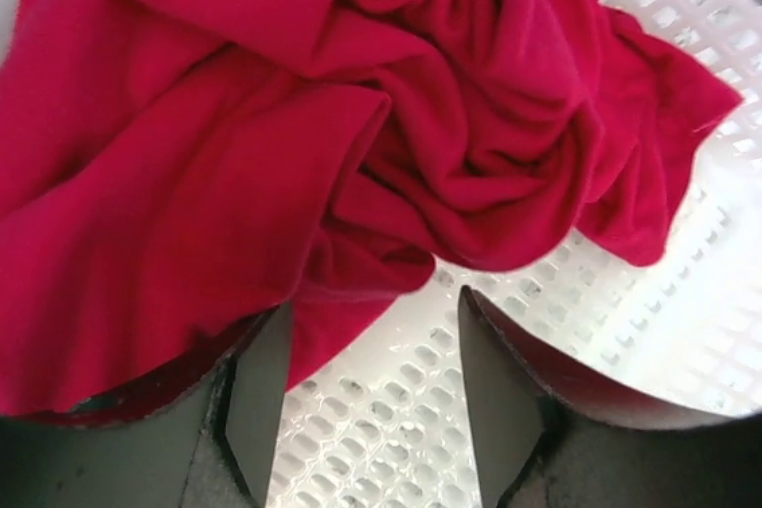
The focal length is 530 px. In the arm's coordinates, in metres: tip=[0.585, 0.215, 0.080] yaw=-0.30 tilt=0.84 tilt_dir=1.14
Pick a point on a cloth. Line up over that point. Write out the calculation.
Cloth: at (243, 114)
Going straight down, the gripper lands at: (372, 304)
Offset right in the image ≈ -0.032 m
Offset up in the image ≈ 0.050 m
Image right, in the arm's axes = (cos(yaw), sin(yaw)) = (cos(-0.30), sin(-0.30)) = (0.955, -0.296)
Image up, in the arm's axes = (-sin(yaw), cos(yaw)) = (0.296, 0.955)
Move = offset right × image right + offset up × image up = -0.032 × (0.955, -0.296) + 0.050 × (0.296, 0.955) = (-0.016, 0.057) m
Goal = tip + move = (0.585, 0.215) + (-0.016, 0.057) = (0.569, 0.272) m
Distance to move = √((-0.016)² + 0.057²) = 0.059 m
Lined up already (within 0.02 m)? 0.059 ≥ 0.02, so no
